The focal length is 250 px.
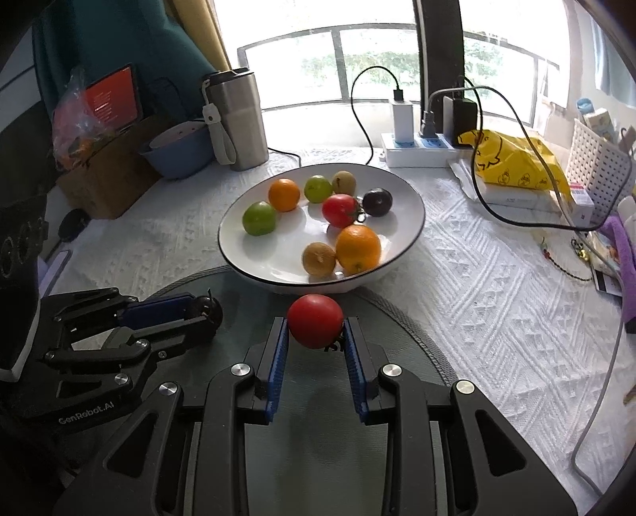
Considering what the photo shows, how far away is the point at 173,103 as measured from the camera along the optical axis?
0.412 m

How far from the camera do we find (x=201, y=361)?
15.0cm

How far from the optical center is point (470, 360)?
0.121 metres

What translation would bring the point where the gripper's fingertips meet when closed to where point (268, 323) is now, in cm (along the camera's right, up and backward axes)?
(-3.4, -0.9, -3.5)

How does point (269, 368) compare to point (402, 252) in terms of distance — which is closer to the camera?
point (269, 368)

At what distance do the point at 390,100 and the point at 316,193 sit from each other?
193 millimetres

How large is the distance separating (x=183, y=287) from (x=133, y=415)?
0.170m

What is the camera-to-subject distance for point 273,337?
0.099 m

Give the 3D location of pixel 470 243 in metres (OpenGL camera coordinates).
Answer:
(0.136, 0.014, -0.184)

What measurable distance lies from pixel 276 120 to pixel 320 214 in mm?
1833

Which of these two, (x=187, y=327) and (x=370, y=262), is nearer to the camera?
(x=187, y=327)

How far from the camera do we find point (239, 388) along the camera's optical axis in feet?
0.230

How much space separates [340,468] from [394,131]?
0.352 meters

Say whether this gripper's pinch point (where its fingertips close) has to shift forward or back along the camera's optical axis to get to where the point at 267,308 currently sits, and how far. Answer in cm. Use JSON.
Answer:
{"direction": "forward", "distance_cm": 4.5}

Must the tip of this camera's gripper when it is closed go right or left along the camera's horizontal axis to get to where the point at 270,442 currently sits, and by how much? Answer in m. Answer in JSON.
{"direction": "left", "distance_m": 0.026}

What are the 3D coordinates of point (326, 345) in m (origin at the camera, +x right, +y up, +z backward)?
(0.005, -0.042, -0.113)

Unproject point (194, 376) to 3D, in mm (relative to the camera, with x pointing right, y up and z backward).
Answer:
(-84, -82, -141)

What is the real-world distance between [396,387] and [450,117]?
12.68 inches

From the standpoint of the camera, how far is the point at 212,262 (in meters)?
0.222

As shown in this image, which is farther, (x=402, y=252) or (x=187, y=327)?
(x=402, y=252)

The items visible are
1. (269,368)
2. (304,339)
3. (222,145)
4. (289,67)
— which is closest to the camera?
(269,368)

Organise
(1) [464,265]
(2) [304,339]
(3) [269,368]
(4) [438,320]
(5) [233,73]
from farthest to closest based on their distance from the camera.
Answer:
(5) [233,73] > (1) [464,265] > (4) [438,320] > (2) [304,339] > (3) [269,368]

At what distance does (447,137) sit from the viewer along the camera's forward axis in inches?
10.67

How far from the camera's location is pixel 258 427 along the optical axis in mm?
115

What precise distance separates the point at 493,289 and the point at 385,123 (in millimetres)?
1696

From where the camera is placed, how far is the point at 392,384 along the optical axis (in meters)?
0.071

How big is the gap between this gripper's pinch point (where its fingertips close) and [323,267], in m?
0.046
